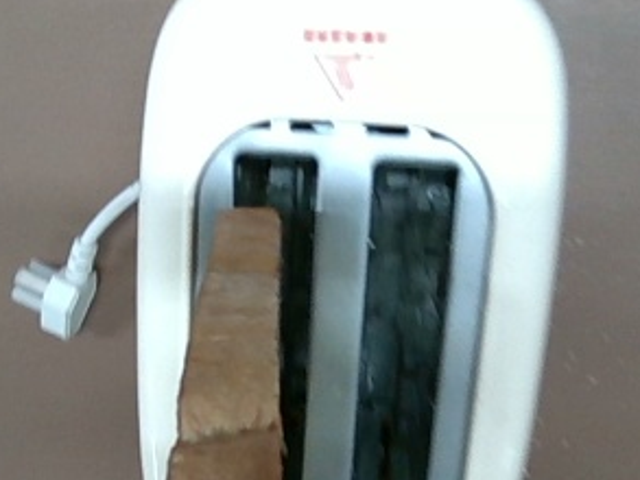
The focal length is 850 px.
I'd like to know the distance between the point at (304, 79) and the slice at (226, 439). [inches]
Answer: approximately 5.3 in
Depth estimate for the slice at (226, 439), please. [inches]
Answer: approximately 5.3 in
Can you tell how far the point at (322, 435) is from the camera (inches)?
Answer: approximately 10.7 in
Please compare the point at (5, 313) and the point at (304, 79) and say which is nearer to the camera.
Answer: the point at (304, 79)
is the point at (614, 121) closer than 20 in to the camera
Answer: yes
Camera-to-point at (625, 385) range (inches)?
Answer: approximately 16.5 in
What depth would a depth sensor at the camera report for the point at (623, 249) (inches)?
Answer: approximately 16.1 in
